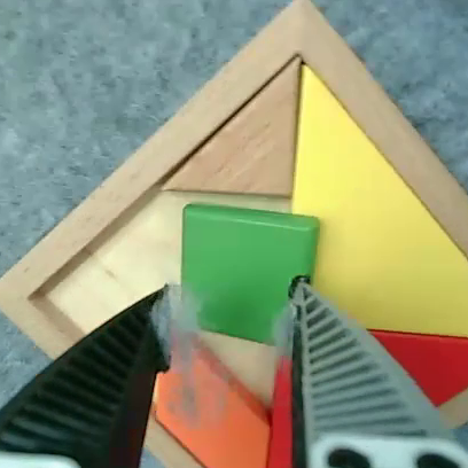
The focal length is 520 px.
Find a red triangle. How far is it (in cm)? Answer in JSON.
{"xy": [442, 365], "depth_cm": 14.6}
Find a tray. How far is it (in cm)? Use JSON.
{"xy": [122, 176], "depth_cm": 13.8}
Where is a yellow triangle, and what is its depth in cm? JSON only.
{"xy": [385, 240], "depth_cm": 13.6}
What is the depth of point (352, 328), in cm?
10.6
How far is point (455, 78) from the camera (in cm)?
13.2
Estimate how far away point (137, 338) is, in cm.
11.5
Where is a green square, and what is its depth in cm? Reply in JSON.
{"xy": [241, 267], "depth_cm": 13.8}
